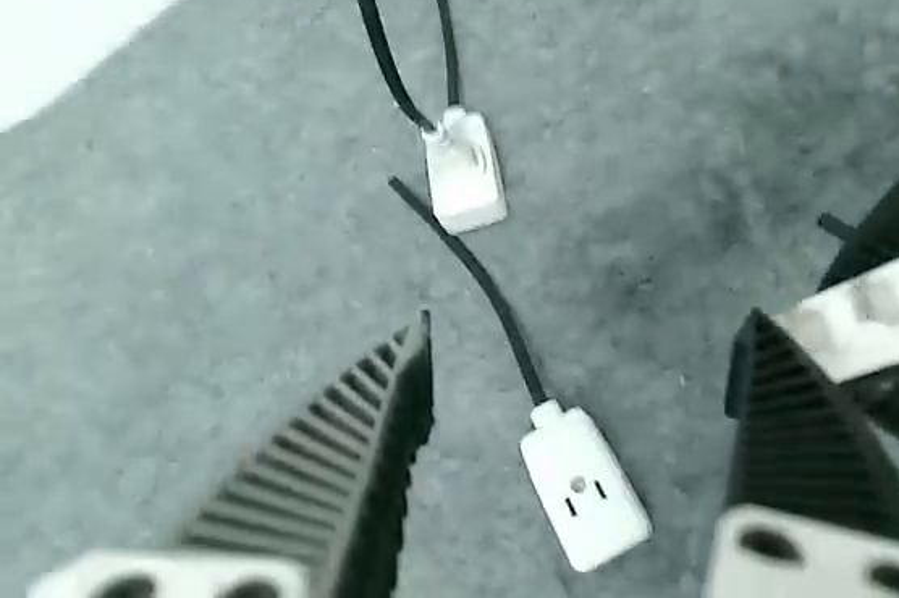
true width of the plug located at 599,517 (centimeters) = 3.0
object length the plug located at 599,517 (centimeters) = 5.7
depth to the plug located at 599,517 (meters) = 0.247
